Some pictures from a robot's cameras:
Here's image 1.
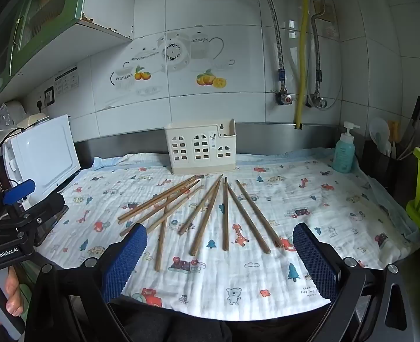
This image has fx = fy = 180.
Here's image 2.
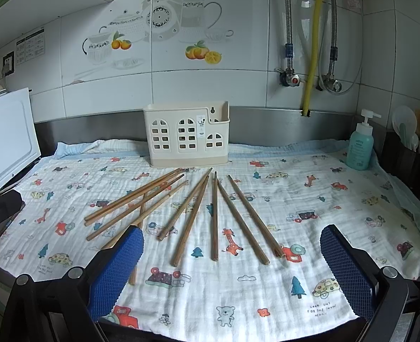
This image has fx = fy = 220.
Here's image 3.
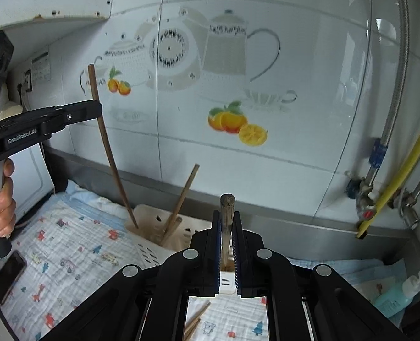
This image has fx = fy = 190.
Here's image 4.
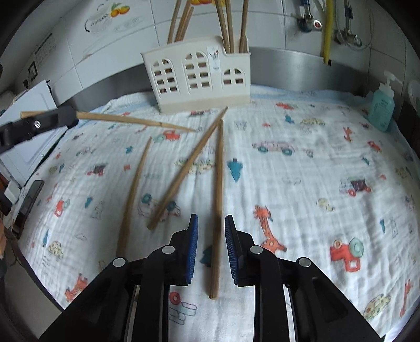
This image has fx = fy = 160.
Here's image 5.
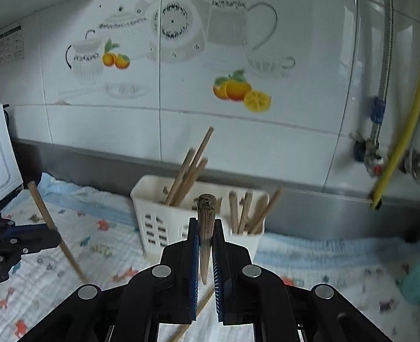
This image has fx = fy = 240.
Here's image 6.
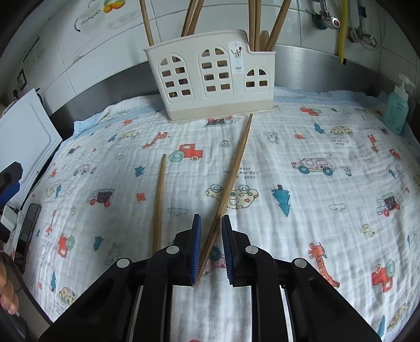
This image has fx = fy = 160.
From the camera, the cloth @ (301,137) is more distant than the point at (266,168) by 2.8 centimetres.
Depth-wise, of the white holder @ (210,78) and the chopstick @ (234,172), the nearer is the chopstick.
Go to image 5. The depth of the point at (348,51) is 30.0 centimetres.
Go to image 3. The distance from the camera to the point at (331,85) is 21.9 centimetres.
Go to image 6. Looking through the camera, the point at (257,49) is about 16.7 centimetres away.
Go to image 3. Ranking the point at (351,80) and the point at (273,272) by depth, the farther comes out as the point at (351,80).
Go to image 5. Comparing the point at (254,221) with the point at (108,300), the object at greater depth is the point at (254,221).
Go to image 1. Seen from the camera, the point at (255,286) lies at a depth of 20.2 centimetres.
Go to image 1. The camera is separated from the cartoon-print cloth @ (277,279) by 20.5 centimetres.
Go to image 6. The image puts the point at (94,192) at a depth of 19.0 centimetres.
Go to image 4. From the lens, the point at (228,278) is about 10.6 centimetres away.
